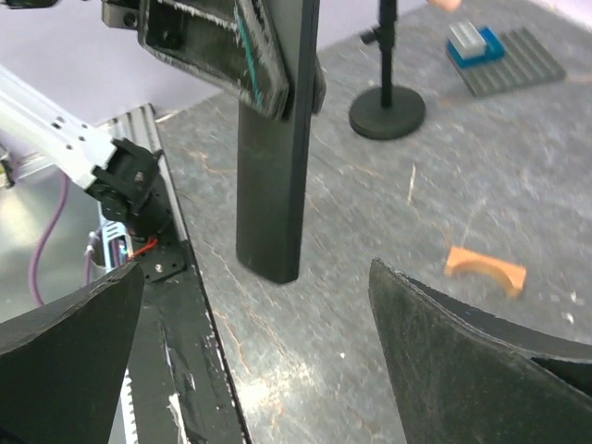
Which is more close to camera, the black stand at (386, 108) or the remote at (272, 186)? The remote is the nearer one.
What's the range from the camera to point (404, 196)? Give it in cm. It's roughly 55.2 cm from the lens.
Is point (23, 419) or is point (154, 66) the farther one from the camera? Point (154, 66) sits farther back.
